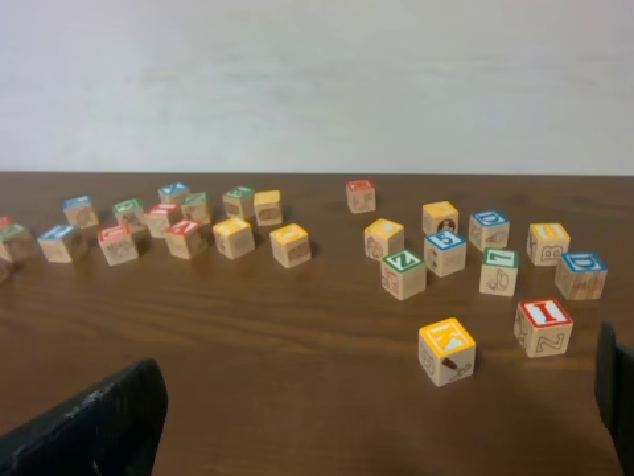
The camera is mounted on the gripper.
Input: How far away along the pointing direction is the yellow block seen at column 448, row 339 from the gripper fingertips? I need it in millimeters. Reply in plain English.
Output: The along-axis distance from the fingertips to the yellow block seen at column 448, row 339 works out to 170 mm.
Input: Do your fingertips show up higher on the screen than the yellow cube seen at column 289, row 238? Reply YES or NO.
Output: NO.
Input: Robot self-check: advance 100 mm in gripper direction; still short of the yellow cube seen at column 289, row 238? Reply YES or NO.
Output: YES
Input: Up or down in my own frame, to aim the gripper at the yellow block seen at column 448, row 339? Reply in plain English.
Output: To aim directly at the yellow block seen at column 448, row 339, the end effector must shift, in its own frame, down.
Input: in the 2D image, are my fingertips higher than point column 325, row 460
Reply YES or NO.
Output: YES.
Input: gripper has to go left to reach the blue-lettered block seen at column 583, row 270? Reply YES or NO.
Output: NO
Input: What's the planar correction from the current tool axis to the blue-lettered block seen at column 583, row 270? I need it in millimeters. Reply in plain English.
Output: Aligning the claw with the blue-lettered block seen at column 583, row 270 in the tool frame takes 175 mm right and 103 mm down.
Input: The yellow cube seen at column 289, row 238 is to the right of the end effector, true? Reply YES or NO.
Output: NO
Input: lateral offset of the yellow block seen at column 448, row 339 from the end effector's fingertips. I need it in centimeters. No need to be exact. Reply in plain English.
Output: Compared with the fingertips, the yellow block seen at column 448, row 339 sits off to the side by 5 cm right.
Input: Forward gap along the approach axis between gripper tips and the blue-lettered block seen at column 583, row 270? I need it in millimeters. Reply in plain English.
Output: Moving straight along its axis, the tool tip reaches the level of the blue-lettered block seen at column 583, row 270 after 243 mm.
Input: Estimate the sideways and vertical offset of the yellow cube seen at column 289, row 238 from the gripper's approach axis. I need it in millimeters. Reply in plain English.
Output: To line the gripper up with the yellow cube seen at column 289, row 238 in its own frame, it should move 83 mm left and 107 mm down.
